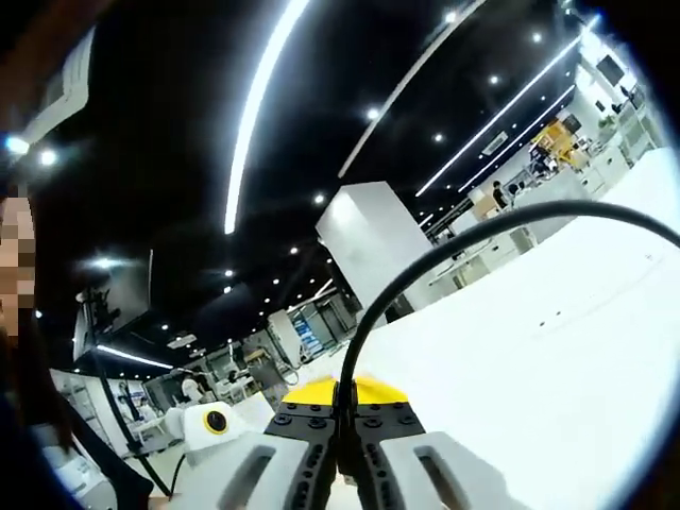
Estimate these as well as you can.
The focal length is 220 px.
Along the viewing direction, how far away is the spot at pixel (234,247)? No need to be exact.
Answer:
3.5 m
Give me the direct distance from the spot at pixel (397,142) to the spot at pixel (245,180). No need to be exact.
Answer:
2.5 m
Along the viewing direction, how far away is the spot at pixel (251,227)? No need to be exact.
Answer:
3.3 m
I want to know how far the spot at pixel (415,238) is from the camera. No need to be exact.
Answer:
3.4 m
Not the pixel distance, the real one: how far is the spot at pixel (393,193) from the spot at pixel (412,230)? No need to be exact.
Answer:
0.8 m
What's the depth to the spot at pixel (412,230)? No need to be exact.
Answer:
3.5 m
